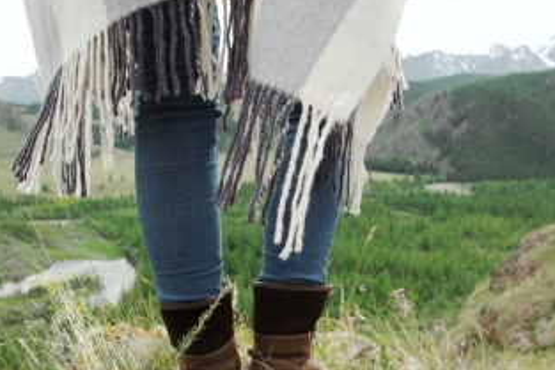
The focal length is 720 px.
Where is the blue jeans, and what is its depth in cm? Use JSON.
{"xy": [195, 197], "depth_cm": 122.5}
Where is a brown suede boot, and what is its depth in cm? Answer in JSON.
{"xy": [208, 367], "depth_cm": 132.2}
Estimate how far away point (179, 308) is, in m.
1.252
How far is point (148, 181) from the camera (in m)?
1.227
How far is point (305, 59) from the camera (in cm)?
110.6
